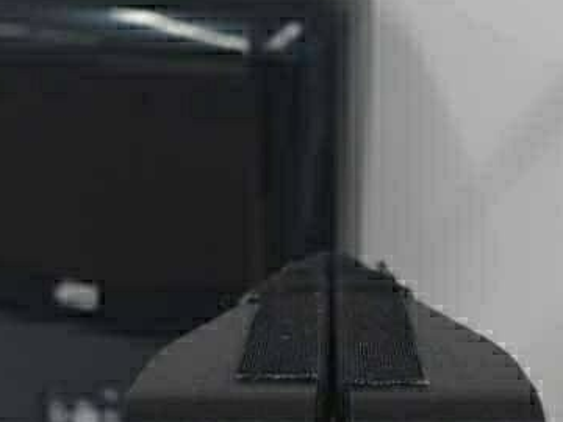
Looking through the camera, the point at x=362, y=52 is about 62.1 cm away.
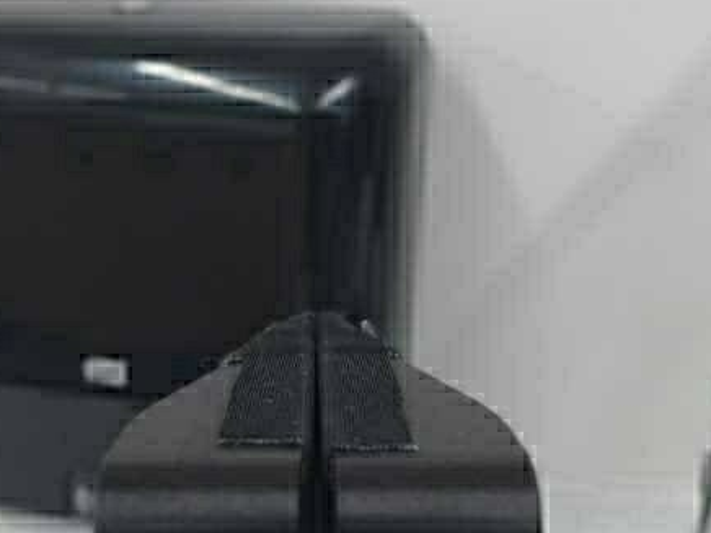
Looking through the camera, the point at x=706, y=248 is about 70.1 cm away.
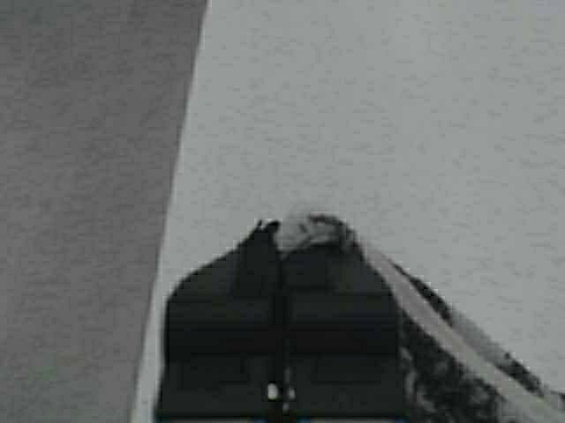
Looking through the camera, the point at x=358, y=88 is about 40.3 cm away.
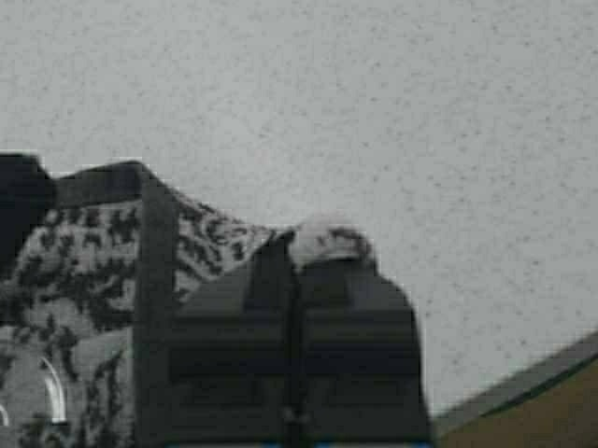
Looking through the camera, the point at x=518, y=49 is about 23.3 cm away.
